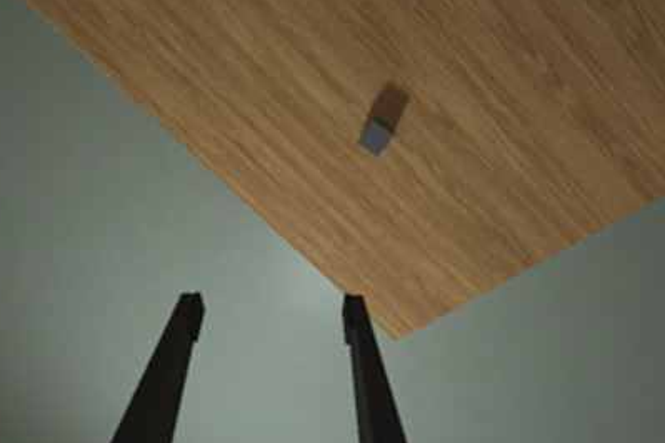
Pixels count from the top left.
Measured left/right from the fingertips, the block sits 3.9 inches right.
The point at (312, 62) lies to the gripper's right.
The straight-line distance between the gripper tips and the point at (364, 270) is 14.9 inches.
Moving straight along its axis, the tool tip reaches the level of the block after 10.9 inches.
